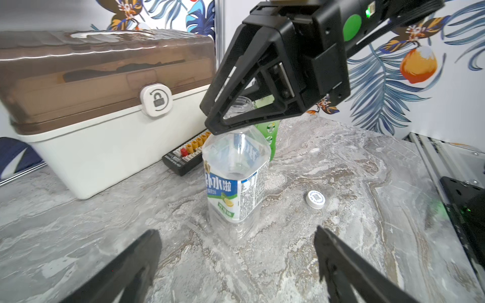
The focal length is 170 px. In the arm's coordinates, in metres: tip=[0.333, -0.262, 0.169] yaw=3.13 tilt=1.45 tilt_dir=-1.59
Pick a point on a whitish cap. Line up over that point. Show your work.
Whitish cap: at (316, 200)
Going straight down, the gripper lands: below the image
Error right in the image ≈ 0.148 m
Error up in the image ≈ 0.150 m
Image right, in the arm's axes = (cos(yaw), sin(yaw)) = (cos(3.13), sin(3.13)) = (-1.000, 0.012)
Image up, in the arm's axes = (-sin(yaw), cos(yaw)) = (-0.012, -1.000)
Move = error right × image right + error up × image up = 0.148 × (-1.000, 0.012) + 0.150 × (-0.012, -1.000) = (-0.150, -0.148) m
New position = tip + move = (0.333, -0.262) + (-0.150, -0.148) = (0.183, -0.410) m
Length of the move = √((-0.150)² + (-0.148)²) = 0.211 m
Lined up already (within 0.02 m)? 0.211 ≥ 0.02, so no
